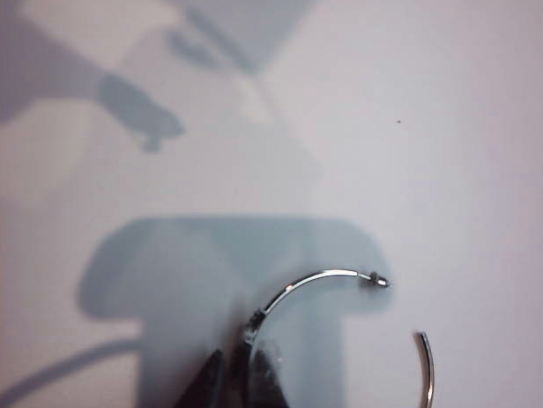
By my estimate, the surface at (98,306) is eleven centimetres from the camera.
The distance between the lens and the surface at (310,11) is thirteen centimetres.
The distance from the camera to the surface at (299,99) is thirteen centimetres.
